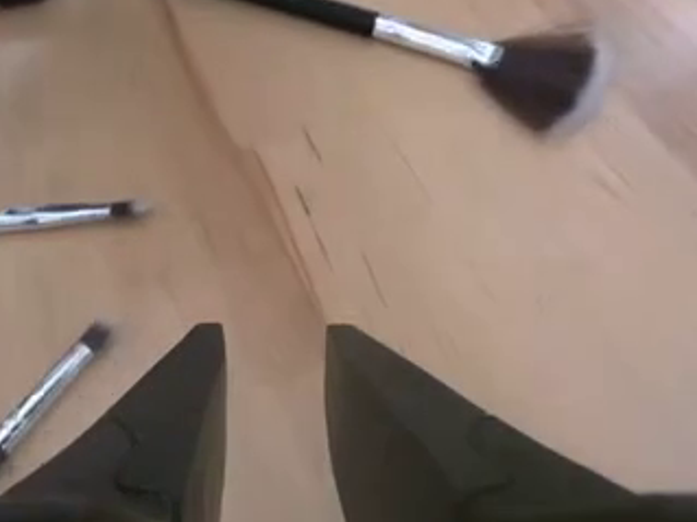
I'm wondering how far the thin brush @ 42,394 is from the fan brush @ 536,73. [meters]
0.172 meters
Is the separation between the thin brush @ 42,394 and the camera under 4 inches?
no
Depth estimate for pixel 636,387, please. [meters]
0.177 meters
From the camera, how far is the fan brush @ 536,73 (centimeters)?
23.0 centimeters
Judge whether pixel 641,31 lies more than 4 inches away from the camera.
yes
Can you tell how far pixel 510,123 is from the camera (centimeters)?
22.0 centimeters
